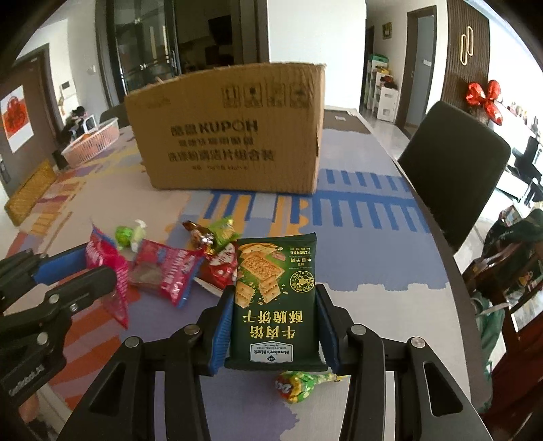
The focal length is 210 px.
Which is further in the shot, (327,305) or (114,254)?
(114,254)

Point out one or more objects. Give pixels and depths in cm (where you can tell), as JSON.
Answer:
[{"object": "dark chair", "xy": [451, 176]}, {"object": "dark green cracker packet", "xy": [277, 295], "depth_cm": 10.5}, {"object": "snacks", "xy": [274, 317], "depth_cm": 9.7}, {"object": "red packet", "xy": [166, 275], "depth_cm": 16.2}]

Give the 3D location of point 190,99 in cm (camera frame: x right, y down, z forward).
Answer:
(-8.4, -13.5, 16.7)

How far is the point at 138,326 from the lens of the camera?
0.472ft

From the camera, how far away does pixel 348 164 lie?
11.94 inches

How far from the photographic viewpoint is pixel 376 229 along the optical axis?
0.693 ft

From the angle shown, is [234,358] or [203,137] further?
[203,137]

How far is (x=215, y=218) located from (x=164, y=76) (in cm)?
192.4

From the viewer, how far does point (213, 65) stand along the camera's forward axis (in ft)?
8.44

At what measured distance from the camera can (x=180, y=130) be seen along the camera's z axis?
0.20m

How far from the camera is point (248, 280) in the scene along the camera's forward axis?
11.1 cm

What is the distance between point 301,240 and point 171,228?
0.16 m

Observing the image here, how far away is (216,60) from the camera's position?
2.51 metres

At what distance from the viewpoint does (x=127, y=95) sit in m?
0.16

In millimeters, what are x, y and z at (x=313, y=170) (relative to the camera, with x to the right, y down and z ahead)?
(43, -68, 218)

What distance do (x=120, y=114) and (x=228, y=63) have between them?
2.87 meters

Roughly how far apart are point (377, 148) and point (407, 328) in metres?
0.34

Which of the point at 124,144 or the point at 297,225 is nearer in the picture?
the point at 297,225
